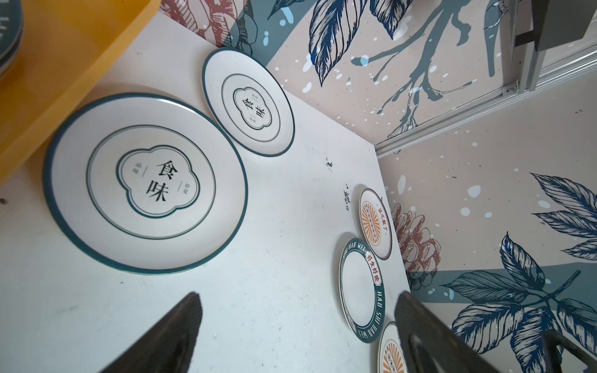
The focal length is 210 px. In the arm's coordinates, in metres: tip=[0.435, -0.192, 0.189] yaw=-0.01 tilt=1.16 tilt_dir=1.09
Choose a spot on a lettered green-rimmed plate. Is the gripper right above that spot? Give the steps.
Lettered green-rimmed plate: at (361, 284)
Spot straight below the gripper: (162, 304)
Offset right in the image ≈ 0.375 m
Offset up in the image ≈ 0.031 m
Image right, in the arm's axes = (cos(yaw), sin(yaw)) = (cos(-0.01), sin(-0.01)) = (1.000, -0.010)
Image up, in the arm's axes = (-sin(yaw), cos(yaw)) = (0.010, 1.000)
Move = offset right × image right + offset up × image up = 0.375 × (1.000, -0.010) + 0.031 × (0.010, 1.000) = (0.375, 0.027) m
New position = tip + move = (0.435, -0.192) + (0.375, 0.027) = (0.810, -0.165) m
Distance to move = √(0.375² + 0.027²) = 0.376 m
Lined up (within 0.02 m)? 0.376 ≥ 0.02, so no
